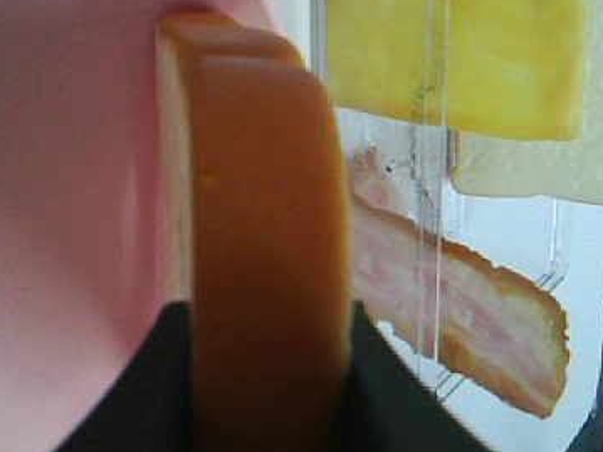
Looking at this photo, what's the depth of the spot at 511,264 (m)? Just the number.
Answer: 0.407
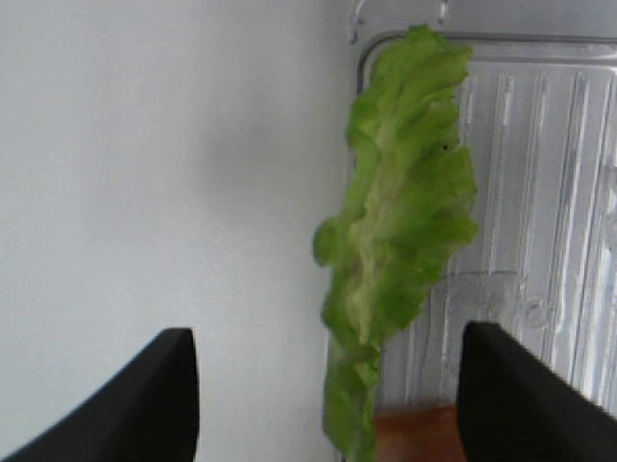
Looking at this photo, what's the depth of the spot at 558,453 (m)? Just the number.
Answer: 0.079
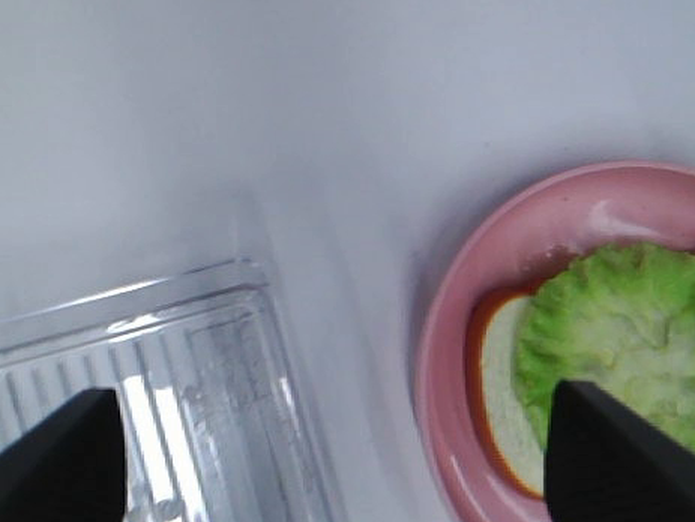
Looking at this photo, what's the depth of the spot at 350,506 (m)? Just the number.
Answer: 0.338
